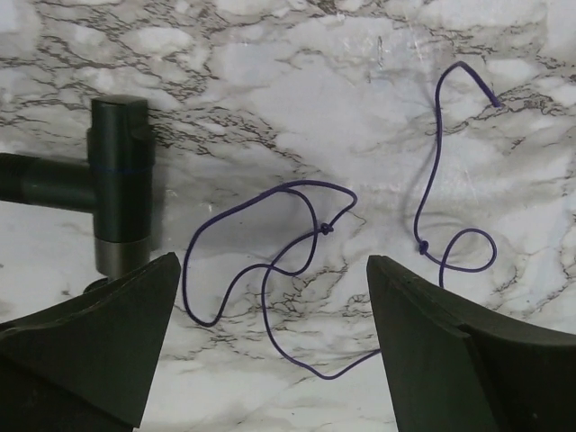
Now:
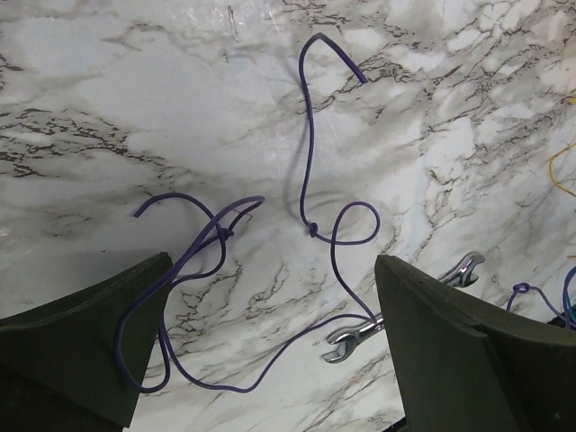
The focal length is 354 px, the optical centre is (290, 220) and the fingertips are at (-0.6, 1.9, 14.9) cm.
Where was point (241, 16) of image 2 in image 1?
[388, 45]
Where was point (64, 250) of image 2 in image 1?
[214, 215]
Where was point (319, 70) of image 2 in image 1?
[455, 96]
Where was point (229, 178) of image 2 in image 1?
[352, 183]
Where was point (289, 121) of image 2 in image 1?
[417, 140]
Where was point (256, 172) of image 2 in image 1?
[378, 182]
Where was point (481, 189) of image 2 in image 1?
out of view
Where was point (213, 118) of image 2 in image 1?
[348, 129]
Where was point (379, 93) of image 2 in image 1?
[520, 123]
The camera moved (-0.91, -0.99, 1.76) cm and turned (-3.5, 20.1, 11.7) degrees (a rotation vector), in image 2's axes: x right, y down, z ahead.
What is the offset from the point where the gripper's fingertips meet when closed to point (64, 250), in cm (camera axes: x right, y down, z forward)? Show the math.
Same point in image 1: (214, 215)
Lens distortion: small
Without the rotation = (214, 215) rotated by (3.5, -20.1, -11.7) degrees = (66, 223)
Disparity in y = 223 − 250 = -27 px
Pixels from centre = 223 − 220 = 3 px
Depth = (focal length × move down − pixels from centre × move ahead) ÷ disparity = (354 × (-0.99) − 3 × 1.76) ÷ (-27) = (-350.46 − 5.28) ÷ (-27) = -355.74 ÷ (-27) = 13.2 cm
Right of the camera = (x − centre x) × depth ÷ focal length = (64 − 290) × 13.2 ÷ 354 = -8.4 cm
Down from the camera = (y − centre y) × depth ÷ focal length = (250 − 220) × 13.2 ÷ 354 = 1.1 cm
From the fingertips = (right, down, depth) − fingertips = (-8.4, 1.1, 13.2) − (-0.6, 1.9, 14.9) = (-7.8, -0.8, -1.7) cm
Is that point where the fingertips would close? no
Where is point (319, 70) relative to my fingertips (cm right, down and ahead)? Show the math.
Same point in image 1: (455, 96)
Lens distortion: small, but the point shifts too little to triangulate reliably
Estimated depth ≈ 15.3 cm
Right of the camera = (x − centre x) × depth ÷ focal length = (319 − 290) × 15.3 ÷ 354 = 1.3 cm
Down from the camera = (y − centre y) × depth ÷ focal length = (70 − 220) × 15.3 ÷ 354 = -6.5 cm
From the fingertips = (right, down, depth) − fingertips = (1.3, -6.5, 15.3) − (-0.6, 1.9, 14.9) = (1.9, -8.4, 0.4) cm
Is that point where the fingertips would close? no
